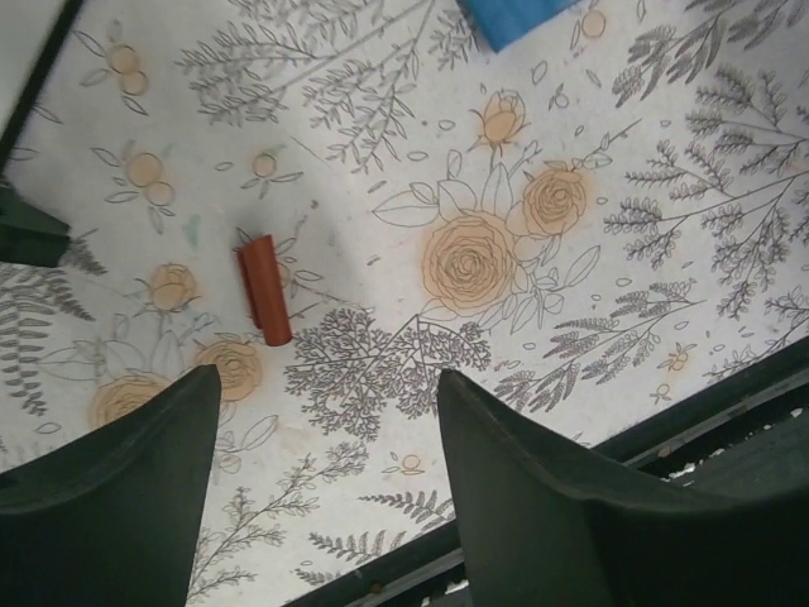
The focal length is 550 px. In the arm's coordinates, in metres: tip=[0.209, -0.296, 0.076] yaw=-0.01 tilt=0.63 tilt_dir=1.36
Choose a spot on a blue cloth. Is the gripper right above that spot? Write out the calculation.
Blue cloth: pixel (508, 25)
Going straight down, the gripper lands at: (308, 312)
Offset right in the picture: about 0.069 m
Offset up in the picture: about 0.104 m
Picture right, in the arm's axes = (cos(yaw), sin(yaw)) = (cos(-0.01), sin(-0.01)) = (1.000, -0.010)
Picture up, in the arm's axes = (-sin(yaw), cos(yaw)) = (0.010, 1.000)
Move = offset right * picture right + offset up * picture up = 0.069 * (1.000, -0.010) + 0.104 * (0.010, 1.000) = (0.070, 0.103) m
New position = tip + move = (0.209, -0.296) + (0.070, 0.103) = (0.279, -0.193) m
Distance to move = sqrt(0.070^2 + 0.103^2) = 0.125 m
Lined up (within 0.02 m)? 0.125 >= 0.02, so no
